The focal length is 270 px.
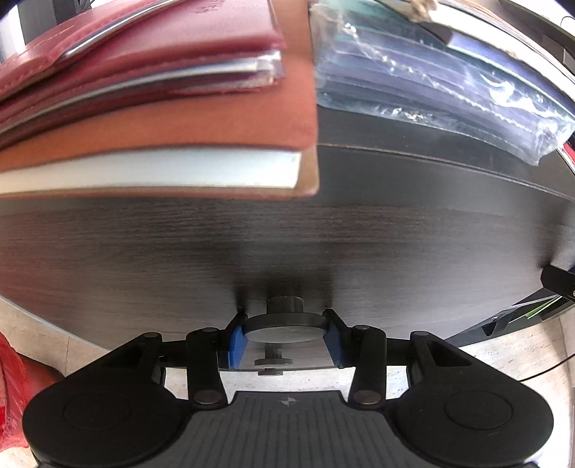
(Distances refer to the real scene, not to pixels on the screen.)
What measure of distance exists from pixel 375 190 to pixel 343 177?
0.010 metres

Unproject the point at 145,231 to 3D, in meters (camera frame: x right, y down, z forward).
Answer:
(-0.045, -0.001, 0.079)

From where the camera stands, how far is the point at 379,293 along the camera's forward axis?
5.21 inches

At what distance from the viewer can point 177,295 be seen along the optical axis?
127mm

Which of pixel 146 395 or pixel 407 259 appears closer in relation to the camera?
pixel 146 395

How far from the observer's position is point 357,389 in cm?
6.1

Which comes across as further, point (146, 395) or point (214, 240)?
point (214, 240)

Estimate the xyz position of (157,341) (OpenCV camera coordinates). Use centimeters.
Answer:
(-4.8, 3.9, 8.6)

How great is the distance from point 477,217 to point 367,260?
45 mm

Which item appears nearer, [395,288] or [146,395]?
[146,395]

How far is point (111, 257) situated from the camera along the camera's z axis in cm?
9.1

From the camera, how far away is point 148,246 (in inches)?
3.42

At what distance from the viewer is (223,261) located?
0.099m

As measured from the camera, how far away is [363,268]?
0.348 ft

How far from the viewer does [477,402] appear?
0.149 feet

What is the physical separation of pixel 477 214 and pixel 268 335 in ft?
0.347

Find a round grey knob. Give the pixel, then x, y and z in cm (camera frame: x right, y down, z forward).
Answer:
[286, 330], at (-0.1, 4.4, 11.9)

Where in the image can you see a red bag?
(11, 379)

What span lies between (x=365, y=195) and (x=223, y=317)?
0.124 m
